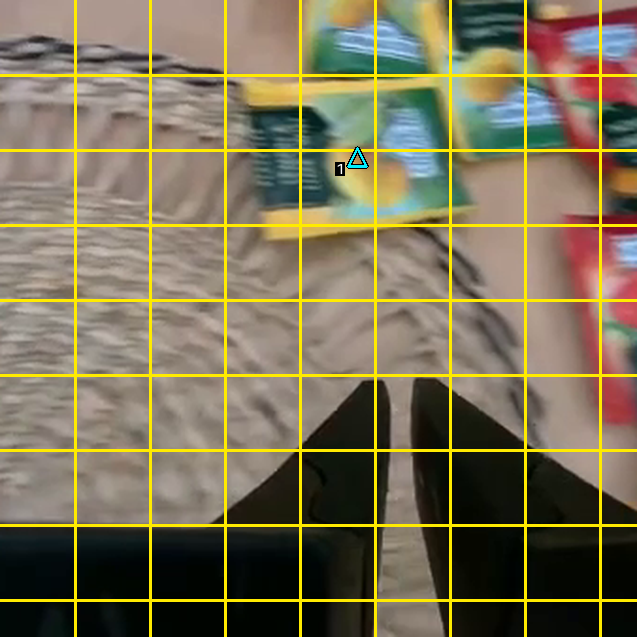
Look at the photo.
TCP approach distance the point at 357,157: 0.13 metres
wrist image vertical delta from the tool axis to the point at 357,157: 0.03 metres up
